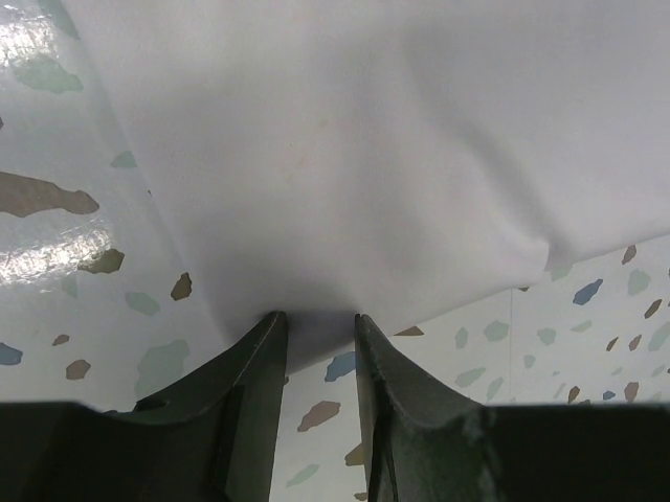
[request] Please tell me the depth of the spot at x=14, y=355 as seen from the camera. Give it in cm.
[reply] 12.6 cm
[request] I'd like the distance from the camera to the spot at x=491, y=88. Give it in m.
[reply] 0.145 m
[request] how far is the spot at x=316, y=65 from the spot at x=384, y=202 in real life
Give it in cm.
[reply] 5.1 cm
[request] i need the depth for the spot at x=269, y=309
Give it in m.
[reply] 0.150 m
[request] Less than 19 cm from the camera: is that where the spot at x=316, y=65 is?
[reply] yes
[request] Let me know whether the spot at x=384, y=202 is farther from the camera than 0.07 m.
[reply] yes
